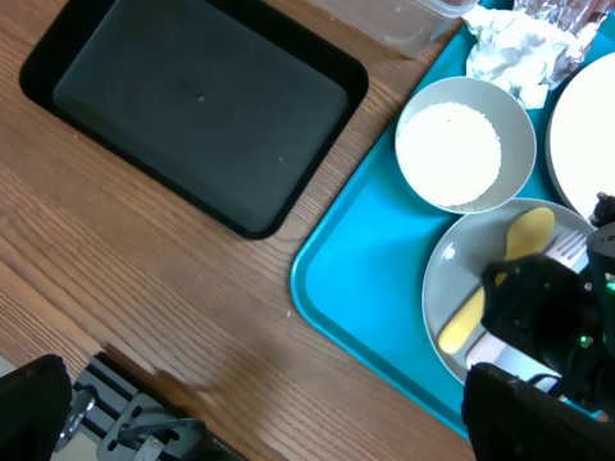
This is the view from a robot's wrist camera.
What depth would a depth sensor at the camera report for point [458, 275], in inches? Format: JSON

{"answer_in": 15.9}

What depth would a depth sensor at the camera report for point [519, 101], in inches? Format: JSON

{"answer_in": 16.0}

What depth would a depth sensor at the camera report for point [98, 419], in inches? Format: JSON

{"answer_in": 13.5}

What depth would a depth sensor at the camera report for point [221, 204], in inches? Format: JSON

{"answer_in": 15.3}

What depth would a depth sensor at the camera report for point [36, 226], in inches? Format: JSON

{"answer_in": 14.7}

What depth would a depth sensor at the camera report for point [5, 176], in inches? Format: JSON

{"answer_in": 14.7}

